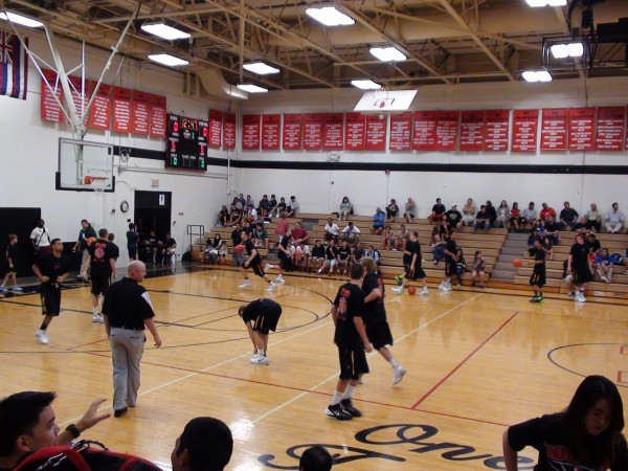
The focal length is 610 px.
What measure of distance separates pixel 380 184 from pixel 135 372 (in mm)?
20278

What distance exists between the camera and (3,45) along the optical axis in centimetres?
1825

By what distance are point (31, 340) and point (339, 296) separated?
610cm

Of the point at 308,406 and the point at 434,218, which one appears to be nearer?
the point at 308,406

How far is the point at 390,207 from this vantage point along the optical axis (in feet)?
83.5

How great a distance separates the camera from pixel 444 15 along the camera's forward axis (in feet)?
61.6

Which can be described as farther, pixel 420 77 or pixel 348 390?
pixel 420 77

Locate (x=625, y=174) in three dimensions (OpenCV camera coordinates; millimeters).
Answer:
(11438, -2249, 22562)

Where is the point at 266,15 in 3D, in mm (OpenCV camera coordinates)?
(-1360, -6294, 17547)

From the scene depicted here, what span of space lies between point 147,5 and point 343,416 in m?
14.6

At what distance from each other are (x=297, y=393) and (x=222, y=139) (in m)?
21.5

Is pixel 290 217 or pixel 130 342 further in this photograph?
pixel 290 217

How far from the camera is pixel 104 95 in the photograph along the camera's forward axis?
21984 millimetres

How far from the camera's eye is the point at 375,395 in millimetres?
8047

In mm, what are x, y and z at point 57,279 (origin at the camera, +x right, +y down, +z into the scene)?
(-4347, 752, 10391)

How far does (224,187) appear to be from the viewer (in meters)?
28.6

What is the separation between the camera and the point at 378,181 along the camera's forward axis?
1042 inches

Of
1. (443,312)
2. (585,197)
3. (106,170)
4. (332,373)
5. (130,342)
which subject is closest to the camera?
(130,342)

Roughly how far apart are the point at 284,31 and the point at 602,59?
33.1ft

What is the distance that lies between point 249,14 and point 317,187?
1145 centimetres

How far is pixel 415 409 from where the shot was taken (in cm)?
748

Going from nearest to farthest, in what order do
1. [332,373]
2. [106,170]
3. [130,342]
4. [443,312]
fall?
[130,342] < [332,373] < [443,312] < [106,170]

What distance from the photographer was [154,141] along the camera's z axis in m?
24.5
